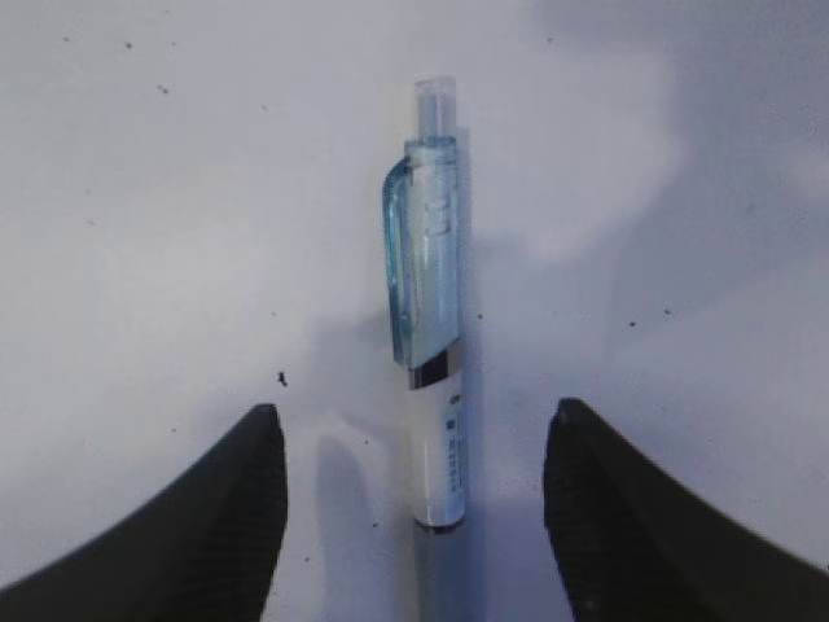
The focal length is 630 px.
How wide do my fingers need to spread to hold the translucent blue clip pen?
15mm
how long the translucent blue clip pen is?
98mm
